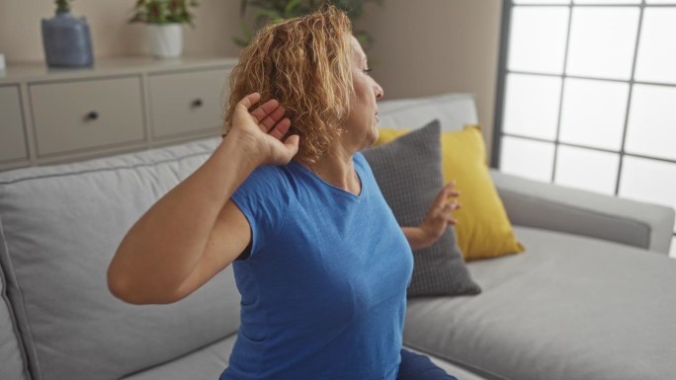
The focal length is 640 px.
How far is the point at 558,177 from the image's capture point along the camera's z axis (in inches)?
128

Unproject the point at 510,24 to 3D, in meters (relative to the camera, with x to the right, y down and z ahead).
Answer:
(0.87, -0.84, 3.23)

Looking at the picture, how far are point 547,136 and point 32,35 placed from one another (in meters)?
2.54

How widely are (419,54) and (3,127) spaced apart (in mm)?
2142

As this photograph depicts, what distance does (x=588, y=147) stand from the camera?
10.2 feet

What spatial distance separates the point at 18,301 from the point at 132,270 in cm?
61

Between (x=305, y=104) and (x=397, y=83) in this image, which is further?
(x=397, y=83)

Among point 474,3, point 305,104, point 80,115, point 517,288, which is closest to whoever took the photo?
point 305,104

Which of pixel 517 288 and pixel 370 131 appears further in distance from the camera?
pixel 517 288

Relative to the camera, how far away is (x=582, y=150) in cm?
312

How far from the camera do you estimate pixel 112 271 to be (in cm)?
81

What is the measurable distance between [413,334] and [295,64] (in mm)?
913

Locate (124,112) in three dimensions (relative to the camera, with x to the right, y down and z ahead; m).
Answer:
(-0.93, -0.34, 2.78)

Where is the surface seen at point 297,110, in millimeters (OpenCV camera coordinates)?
(-63, -126, 1011)

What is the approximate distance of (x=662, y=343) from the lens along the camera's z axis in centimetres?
148

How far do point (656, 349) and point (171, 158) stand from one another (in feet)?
3.99

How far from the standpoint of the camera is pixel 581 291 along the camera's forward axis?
1.75 metres

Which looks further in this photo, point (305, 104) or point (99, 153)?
point (99, 153)

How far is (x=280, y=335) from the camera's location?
1.06 meters

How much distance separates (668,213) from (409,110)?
94 centimetres

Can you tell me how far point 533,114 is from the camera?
3.27 metres

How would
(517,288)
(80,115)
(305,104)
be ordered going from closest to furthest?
(305,104), (517,288), (80,115)

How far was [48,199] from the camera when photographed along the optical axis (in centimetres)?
130
